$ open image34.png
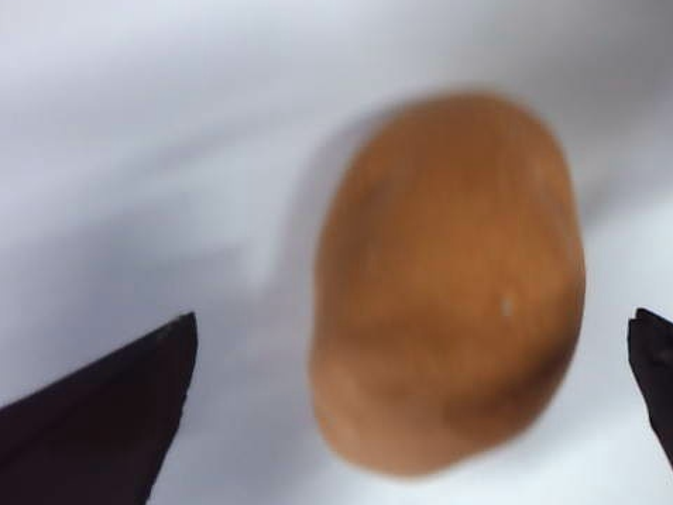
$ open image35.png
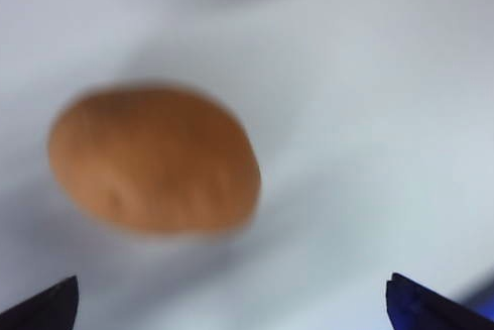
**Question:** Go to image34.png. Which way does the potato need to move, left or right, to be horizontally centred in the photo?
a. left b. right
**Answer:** a.

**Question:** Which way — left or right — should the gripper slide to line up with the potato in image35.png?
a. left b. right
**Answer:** a.

